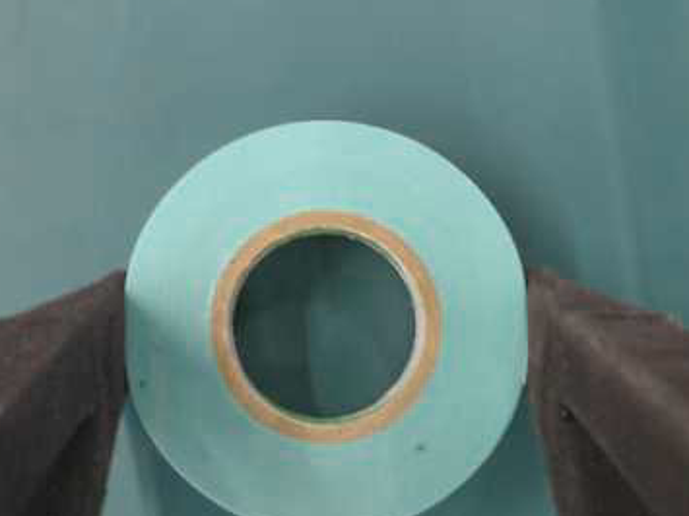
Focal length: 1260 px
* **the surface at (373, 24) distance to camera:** 0.178 metres
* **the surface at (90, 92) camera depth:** 0.175 metres
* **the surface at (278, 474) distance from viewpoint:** 0.159 metres
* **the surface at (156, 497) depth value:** 0.171 metres
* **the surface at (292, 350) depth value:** 0.173 metres
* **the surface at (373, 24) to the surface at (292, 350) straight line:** 0.047 metres
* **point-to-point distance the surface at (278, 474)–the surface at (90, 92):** 0.059 metres
